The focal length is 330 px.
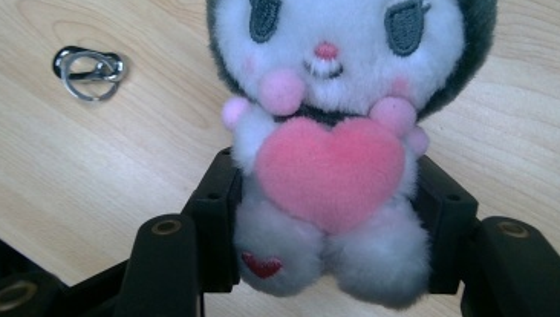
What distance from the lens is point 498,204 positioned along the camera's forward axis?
19.0cm

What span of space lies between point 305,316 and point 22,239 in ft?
0.62

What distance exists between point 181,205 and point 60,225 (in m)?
0.08

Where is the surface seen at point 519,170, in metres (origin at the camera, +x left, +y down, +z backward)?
(-0.141, 0.007, -0.189)

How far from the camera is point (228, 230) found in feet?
0.25

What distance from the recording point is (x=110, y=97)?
21.7 centimetres

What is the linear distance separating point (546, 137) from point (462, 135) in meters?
0.05

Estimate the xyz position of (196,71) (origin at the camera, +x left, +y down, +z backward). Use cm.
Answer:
(5.2, -5.5, -21.1)

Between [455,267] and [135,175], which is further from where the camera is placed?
[135,175]

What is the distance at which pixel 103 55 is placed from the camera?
21.0 centimetres

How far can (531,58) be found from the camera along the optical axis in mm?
190

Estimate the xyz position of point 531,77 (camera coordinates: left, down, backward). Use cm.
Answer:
(-14.8, -4.8, -18.9)

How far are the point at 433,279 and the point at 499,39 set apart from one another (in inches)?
7.04

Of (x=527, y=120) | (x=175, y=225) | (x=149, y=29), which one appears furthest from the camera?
(x=149, y=29)

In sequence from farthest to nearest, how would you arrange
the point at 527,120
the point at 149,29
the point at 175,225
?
the point at 149,29
the point at 527,120
the point at 175,225

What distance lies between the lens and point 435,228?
0.07 metres

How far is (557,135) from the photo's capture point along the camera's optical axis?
0.614ft

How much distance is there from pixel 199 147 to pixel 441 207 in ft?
0.54

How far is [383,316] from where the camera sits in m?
0.20

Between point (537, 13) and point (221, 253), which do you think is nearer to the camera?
point (221, 253)

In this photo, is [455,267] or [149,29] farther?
[149,29]

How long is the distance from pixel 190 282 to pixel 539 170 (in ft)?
0.70

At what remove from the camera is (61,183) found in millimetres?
219
